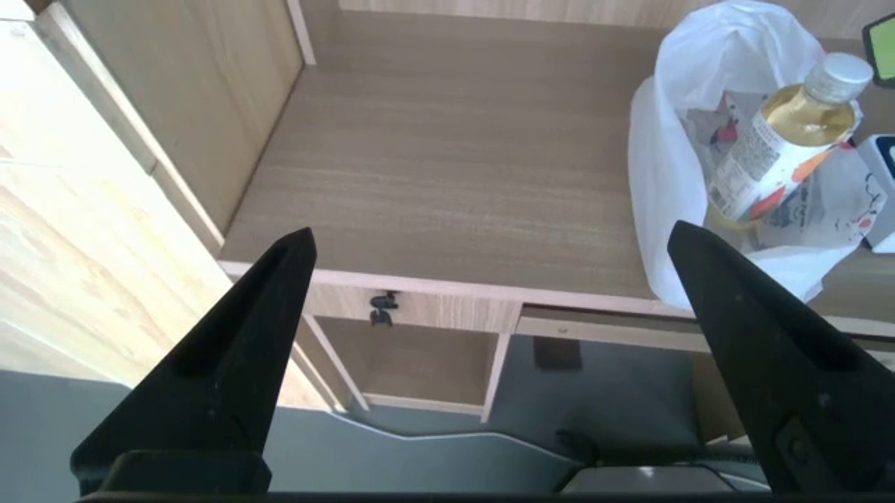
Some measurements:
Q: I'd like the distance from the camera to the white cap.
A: 13.7 in.
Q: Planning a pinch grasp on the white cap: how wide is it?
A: 1.5 in.
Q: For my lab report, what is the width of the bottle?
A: 2.7 in.
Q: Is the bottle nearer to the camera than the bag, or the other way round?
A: The bottle.
